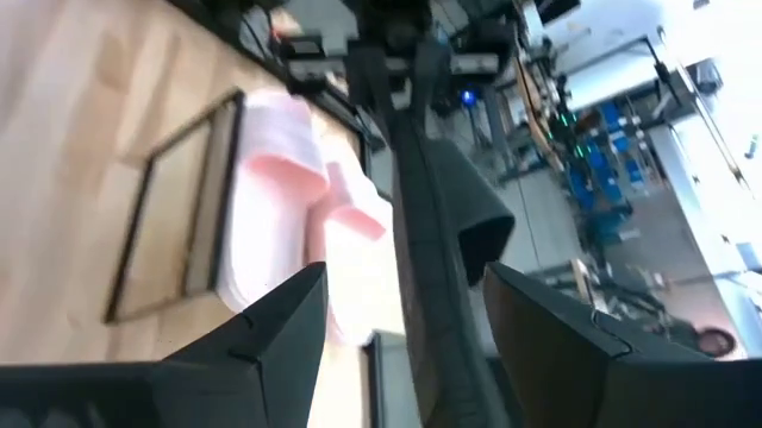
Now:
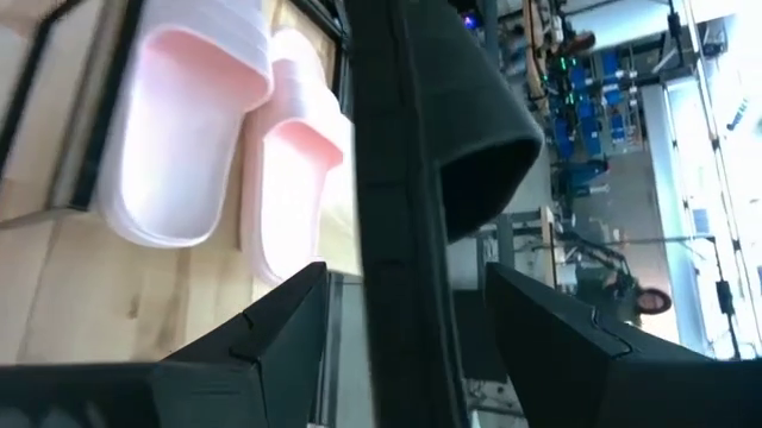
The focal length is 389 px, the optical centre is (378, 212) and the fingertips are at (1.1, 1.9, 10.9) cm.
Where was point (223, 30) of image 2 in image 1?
[293, 148]
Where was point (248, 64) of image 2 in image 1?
[312, 170]
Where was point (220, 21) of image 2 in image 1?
[290, 143]
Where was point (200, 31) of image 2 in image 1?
[278, 152]
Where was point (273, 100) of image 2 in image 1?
[328, 194]
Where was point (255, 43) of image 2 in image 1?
[314, 154]
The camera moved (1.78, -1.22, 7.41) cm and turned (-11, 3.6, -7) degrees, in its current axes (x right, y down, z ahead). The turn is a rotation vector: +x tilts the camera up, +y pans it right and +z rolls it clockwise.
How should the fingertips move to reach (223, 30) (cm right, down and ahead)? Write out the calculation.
Match in image 1: (293, 148)
Lens distortion: small
Without the rotation = (293, 148) rotated by (11, -3.6, 7) degrees = (275, 54)
Parallax in x = 275 - 223 = 52 px
Pixels from centre = 275 - 378 = -103 px
Depth = (focal length × move right - pixels from centre × move ahead) / parallax = (389 × 1.78 - (-103) × 7.41) / 52 = (692.42 - (-763.23)) / 52 = 1455.65 / 52 = 28.0 cm
Right of the camera ≈ -11.4 cm
Down from the camera ≈ -13.4 cm
From the fingertips = (right, down, depth) - fingertips = (-11.4, -13.4, 28.0) - (1.1, 1.9, 10.9) = (-12.5, -15.3, 17.1) cm
Between the fingers? no
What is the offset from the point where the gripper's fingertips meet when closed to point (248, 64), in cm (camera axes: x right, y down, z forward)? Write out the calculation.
Match in image 1: (312, 170)
Lens distortion: small
Without the rotation = (312, 170) rotated by (11, -3.6, 7) degrees = (294, 81)
Parallax in x = 294 - 248 = 46 px
Pixels from centre = 294 - 378 = -84 px
Depth = (focal length × move right - pixels from centre × move ahead) / parallax = (389 × 1.78 - (-84) × 7.41) / 46 = (692.42 - (-622.44)) / 46 = 1314.86 / 46 = 28.6 cm
Right of the camera ≈ -9.7 cm
Down from the camera ≈ -11.0 cm
From the fingertips = (right, down, depth) - fingertips = (-9.7, -11.0, 28.6) - (1.1, 1.9, 10.9) = (-10.8, -12.9, 17.7) cm
Between the fingers? no
